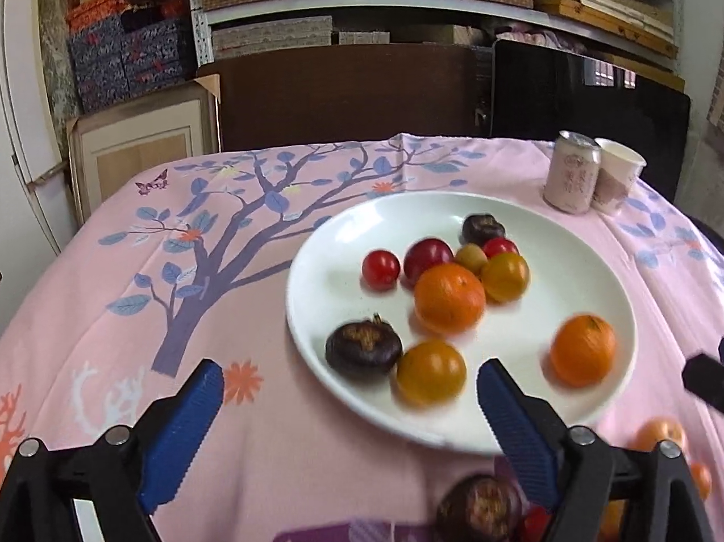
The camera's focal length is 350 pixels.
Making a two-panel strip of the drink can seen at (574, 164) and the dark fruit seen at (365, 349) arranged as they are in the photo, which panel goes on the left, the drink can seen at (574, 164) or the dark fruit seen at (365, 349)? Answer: the dark fruit
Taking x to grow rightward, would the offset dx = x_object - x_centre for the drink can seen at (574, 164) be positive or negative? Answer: positive
